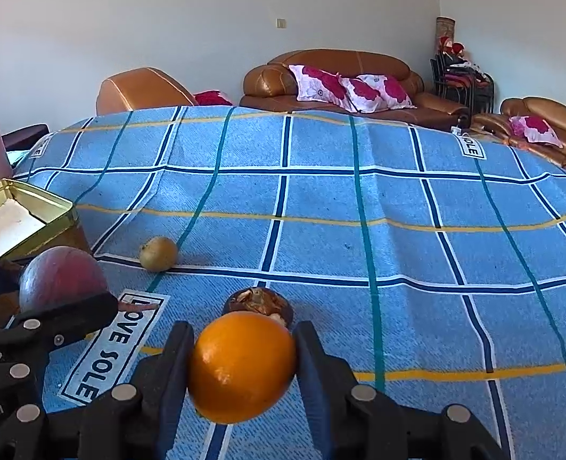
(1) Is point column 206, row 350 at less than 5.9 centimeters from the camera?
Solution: no
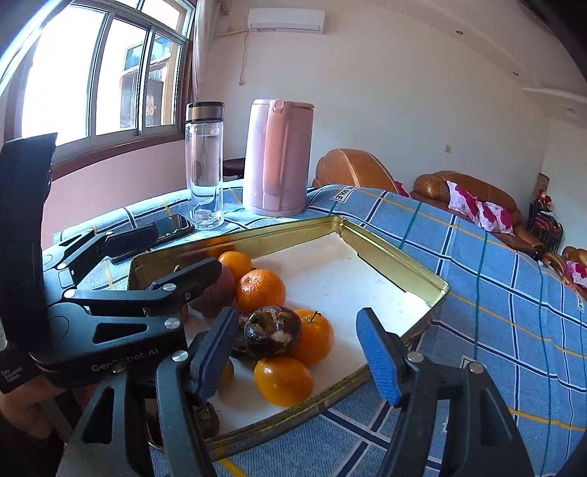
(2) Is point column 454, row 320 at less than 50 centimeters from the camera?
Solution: yes
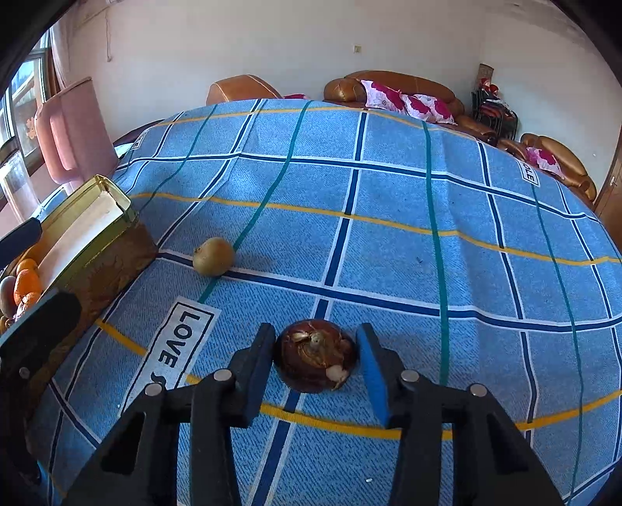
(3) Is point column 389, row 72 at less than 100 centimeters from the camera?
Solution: no
